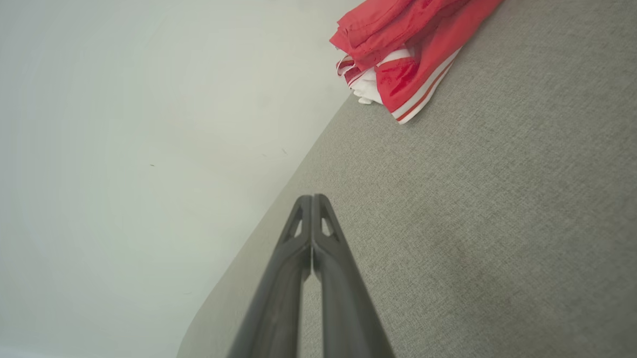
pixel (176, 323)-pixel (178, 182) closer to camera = Pixel (178, 182)
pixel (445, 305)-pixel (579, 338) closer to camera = Pixel (579, 338)
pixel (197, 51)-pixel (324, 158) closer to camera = Pixel (324, 158)
